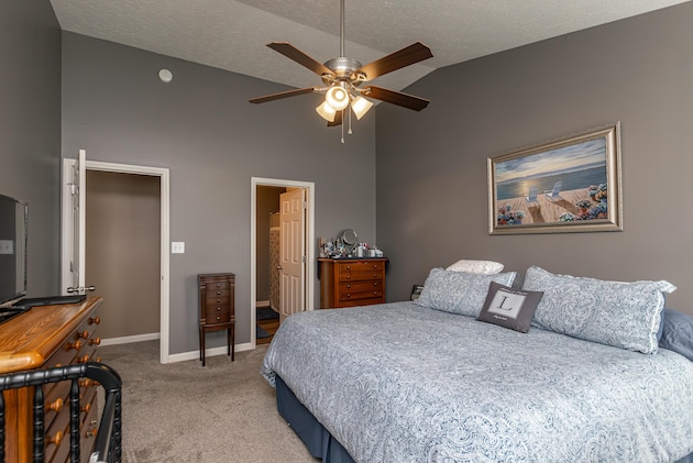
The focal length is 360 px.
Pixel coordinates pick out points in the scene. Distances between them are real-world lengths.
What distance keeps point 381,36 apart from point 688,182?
2.49 m

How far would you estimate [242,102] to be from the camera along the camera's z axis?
14.1ft

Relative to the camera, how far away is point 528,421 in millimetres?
1204

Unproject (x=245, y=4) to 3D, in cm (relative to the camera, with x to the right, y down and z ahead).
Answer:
(-81, -183, 288)

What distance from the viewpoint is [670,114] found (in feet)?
7.50

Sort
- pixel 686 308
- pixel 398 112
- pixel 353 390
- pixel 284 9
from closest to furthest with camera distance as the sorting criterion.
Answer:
pixel 353 390, pixel 686 308, pixel 284 9, pixel 398 112

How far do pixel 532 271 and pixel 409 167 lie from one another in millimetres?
2228

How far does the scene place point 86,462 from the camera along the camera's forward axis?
163 centimetres

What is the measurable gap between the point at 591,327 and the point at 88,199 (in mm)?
5126

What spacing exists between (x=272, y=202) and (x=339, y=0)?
454cm

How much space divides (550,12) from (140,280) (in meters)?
5.12

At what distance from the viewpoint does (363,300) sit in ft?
14.9

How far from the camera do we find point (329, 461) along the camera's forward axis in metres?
1.94

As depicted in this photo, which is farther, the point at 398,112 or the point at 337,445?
the point at 398,112

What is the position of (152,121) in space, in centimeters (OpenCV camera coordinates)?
(-207, -117, 380)

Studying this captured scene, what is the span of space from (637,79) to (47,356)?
3.46 meters

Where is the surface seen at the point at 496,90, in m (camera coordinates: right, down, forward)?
(1.42, -1.33, 3.39)

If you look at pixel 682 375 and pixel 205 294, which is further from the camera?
pixel 205 294

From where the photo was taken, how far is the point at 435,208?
4093mm

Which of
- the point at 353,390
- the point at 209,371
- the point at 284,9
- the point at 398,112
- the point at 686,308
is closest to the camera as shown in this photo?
the point at 353,390

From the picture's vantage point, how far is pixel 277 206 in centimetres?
688

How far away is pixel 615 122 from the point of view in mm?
2541

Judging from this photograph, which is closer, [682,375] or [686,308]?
[682,375]
